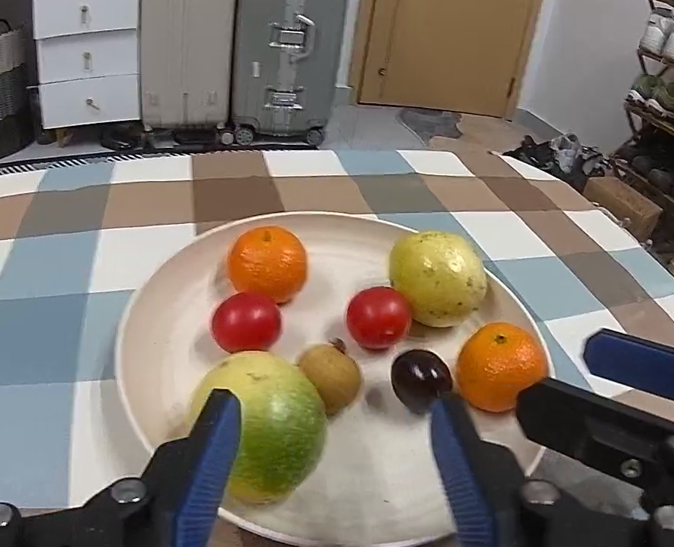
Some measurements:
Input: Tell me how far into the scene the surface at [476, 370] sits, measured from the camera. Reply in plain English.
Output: The scene depth at the surface at [476, 370] is 0.23 meters.
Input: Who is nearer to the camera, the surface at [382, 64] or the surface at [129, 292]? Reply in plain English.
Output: Of the surface at [382, 64] and the surface at [129, 292], the lower depth value goes to the surface at [129, 292].
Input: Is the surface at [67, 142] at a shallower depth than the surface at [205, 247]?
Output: no
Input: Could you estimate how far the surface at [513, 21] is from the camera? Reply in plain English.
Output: From the viewpoint of this photo, the surface at [513, 21] is 2.40 meters away.
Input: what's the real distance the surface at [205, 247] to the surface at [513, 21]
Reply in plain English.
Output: The surface at [513, 21] lies at a distance from the surface at [205, 247] of about 2.85 meters.
